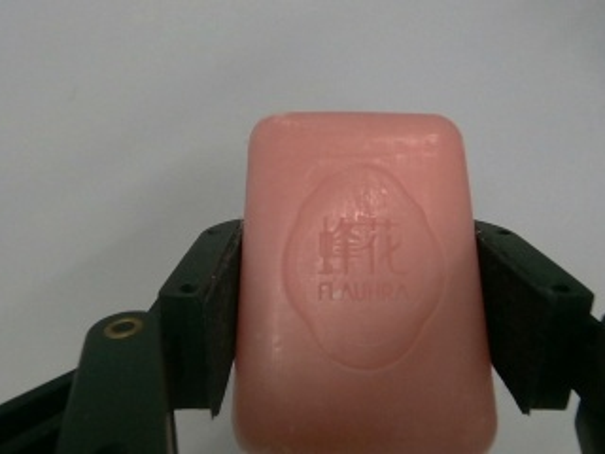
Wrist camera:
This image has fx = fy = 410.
Question: Is the spot at pixel (114, 23) more remote from the camera than the pink soap bar at (363, 284)?
Answer: yes

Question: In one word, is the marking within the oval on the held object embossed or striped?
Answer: Embossed

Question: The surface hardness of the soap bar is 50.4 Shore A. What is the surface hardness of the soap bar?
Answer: The surface hardness of the soap bar is 50.4 Shore A.

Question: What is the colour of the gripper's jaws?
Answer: Dark green to black

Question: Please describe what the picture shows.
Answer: The picture shows a pink bar of soap with an oval emblem held between the two dark jaws of a gripper against a plain, pale background.

